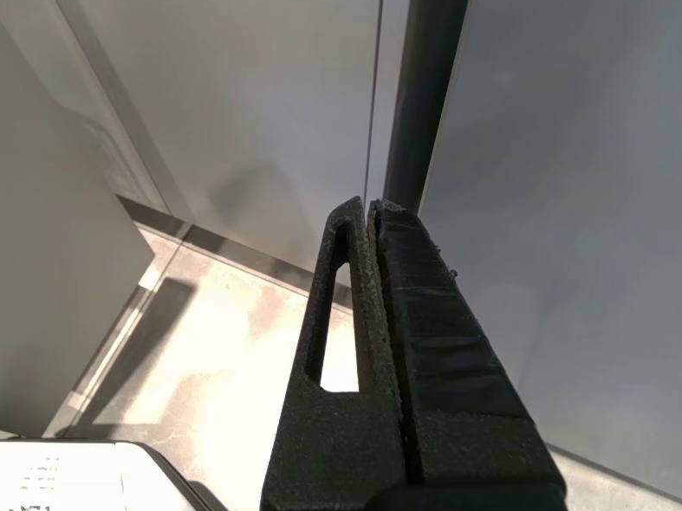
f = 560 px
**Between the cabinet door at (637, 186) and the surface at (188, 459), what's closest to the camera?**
Of the cabinet door at (637, 186) and the surface at (188, 459), the shallower in depth is the cabinet door at (637, 186).

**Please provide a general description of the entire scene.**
A black gripper extends from the bottom of the view toward smooth, pale grey panels that resemble cabinet fronts. Below the panels lies a light-coloured floor with bright patches and shadows. Part of a white object with a dark edge and small printed markings is visible in the lower left corner.

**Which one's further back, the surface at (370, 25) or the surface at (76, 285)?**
Of the two, the surface at (370, 25) and the surface at (76, 285), the farther is the surface at (76, 285).

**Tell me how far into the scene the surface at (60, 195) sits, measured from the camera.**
From the viewpoint of this photo, the surface at (60, 195) is 22.6 in away.

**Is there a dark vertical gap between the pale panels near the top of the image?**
Yes, a dark vertical gap is visible between the pale panels near the top of the image.

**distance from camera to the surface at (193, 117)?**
The depth of the surface at (193, 117) is 22.2 in.

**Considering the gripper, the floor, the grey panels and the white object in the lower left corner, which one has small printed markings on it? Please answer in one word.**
Object.

